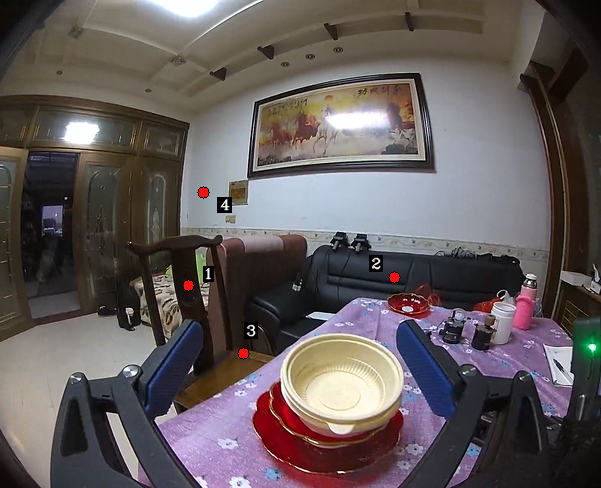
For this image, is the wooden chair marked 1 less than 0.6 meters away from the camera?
No
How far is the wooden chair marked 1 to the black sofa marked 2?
1.37 meters
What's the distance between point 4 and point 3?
2.59 meters
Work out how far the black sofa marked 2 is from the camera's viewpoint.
1.58 meters
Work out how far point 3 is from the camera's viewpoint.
0.93 meters
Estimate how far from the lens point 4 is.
2.91 meters
